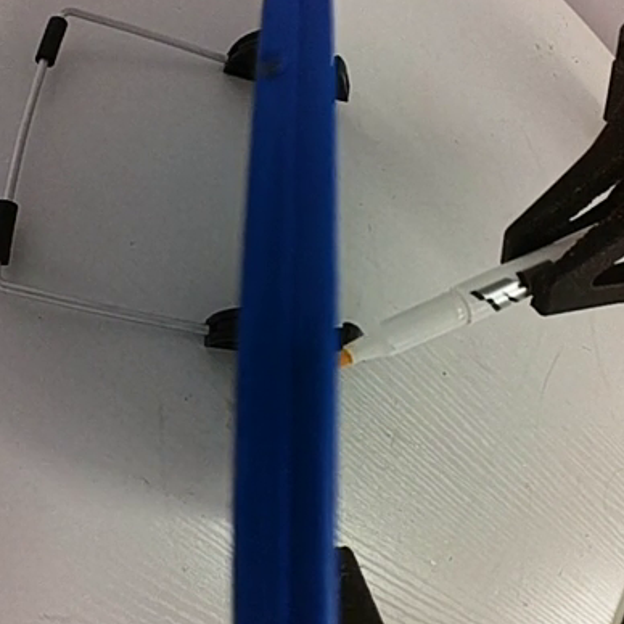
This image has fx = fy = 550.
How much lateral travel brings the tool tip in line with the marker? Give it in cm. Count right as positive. 4
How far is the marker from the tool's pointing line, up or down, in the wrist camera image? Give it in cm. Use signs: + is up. 3
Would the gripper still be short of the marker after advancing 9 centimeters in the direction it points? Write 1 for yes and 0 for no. 0
